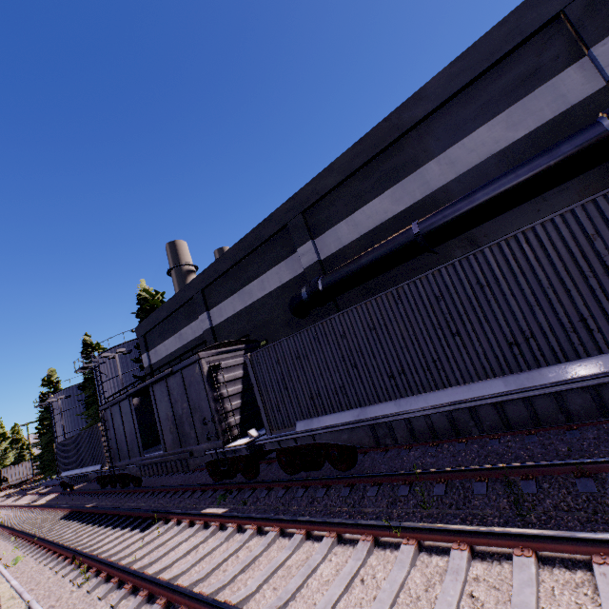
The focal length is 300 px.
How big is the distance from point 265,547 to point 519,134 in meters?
12.8

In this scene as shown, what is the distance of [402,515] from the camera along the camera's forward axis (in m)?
5.75

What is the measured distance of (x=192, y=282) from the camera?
19.9m

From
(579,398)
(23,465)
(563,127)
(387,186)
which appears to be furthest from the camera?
(23,465)

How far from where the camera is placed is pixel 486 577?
3.72m

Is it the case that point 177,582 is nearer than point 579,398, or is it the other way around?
point 579,398

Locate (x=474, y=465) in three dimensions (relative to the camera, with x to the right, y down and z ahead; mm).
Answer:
(3608, 3426, 6469)

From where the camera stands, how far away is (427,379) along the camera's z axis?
6531 mm

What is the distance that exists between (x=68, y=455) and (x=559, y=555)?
30.1 m

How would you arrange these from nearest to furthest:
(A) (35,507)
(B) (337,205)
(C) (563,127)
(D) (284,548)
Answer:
(D) (284,548) < (C) (563,127) < (B) (337,205) < (A) (35,507)

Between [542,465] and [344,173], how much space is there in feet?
37.2

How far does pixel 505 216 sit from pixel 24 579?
18395mm

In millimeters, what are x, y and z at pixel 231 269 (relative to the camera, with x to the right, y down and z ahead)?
(-4262, -2034, 17828)

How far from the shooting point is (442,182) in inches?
418

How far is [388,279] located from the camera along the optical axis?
11945 mm

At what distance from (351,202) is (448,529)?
11.3m

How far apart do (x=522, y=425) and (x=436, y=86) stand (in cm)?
1082

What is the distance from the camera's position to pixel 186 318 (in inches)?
826

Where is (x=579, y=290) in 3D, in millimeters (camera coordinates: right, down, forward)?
(4515, -227, 5008)

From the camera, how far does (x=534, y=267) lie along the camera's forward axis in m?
5.34

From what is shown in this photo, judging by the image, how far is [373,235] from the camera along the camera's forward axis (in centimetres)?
1227

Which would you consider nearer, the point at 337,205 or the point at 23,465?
the point at 337,205

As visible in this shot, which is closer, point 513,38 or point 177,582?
point 177,582
